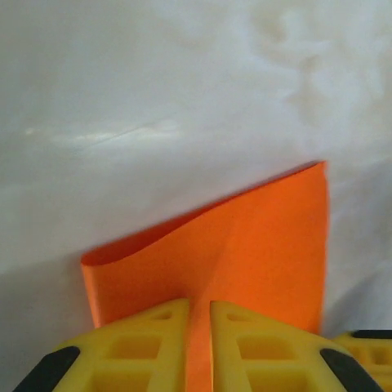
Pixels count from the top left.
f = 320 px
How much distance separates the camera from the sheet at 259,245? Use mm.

Around 108 mm.

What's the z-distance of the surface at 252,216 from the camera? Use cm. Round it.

That's 10 cm.

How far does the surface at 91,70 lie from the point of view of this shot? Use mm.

It's roughly 66 mm from the lens.

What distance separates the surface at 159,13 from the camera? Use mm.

It's 72 mm away.

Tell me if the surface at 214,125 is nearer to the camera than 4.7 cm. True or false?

False.

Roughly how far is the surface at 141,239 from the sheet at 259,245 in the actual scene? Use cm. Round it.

roughly 4 cm

